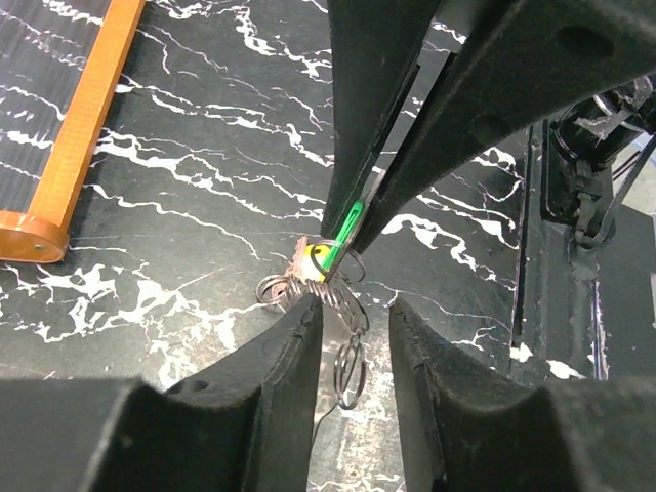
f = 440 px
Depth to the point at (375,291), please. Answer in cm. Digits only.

30.8

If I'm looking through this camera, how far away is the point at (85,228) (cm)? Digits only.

29.1

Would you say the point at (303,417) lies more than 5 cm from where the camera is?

Yep

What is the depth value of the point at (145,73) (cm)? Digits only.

35.7

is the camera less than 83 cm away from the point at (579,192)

Yep

